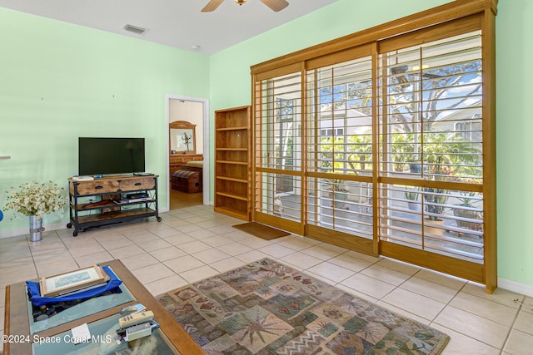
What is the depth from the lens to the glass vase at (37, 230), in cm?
406.6
